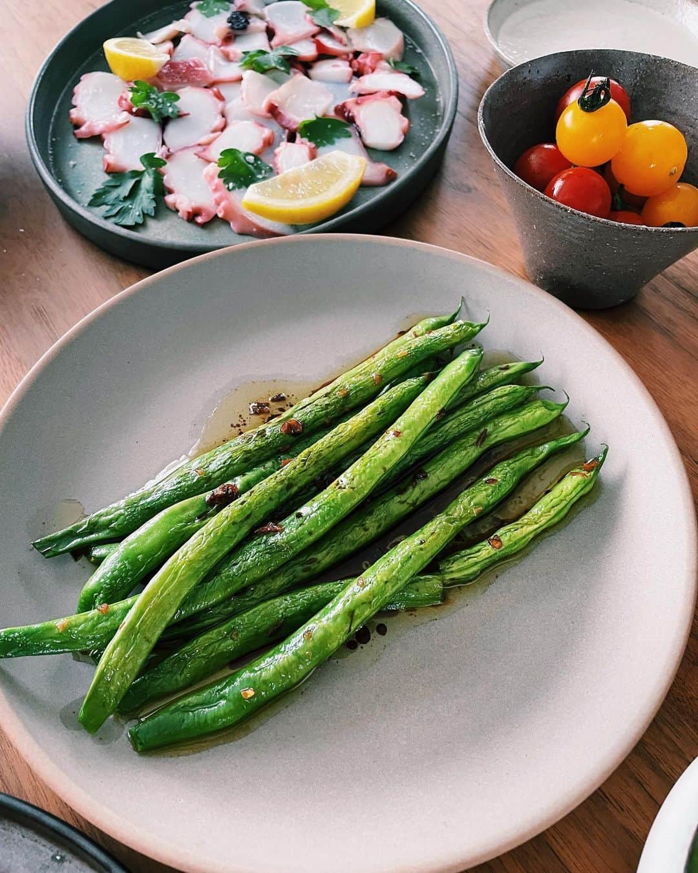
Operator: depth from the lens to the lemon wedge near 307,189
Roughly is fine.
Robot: Approx. 444 mm
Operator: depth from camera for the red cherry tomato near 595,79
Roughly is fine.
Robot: Approx. 407 mm
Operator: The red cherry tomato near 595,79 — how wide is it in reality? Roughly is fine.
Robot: Approx. 25 mm
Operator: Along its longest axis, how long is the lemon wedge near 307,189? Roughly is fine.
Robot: Approx. 50 mm
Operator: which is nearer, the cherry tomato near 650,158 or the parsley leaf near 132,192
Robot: The cherry tomato
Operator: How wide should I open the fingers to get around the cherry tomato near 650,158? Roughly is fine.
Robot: Approx. 24 mm
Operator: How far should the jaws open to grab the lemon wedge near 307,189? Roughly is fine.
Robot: Approx. 23 mm
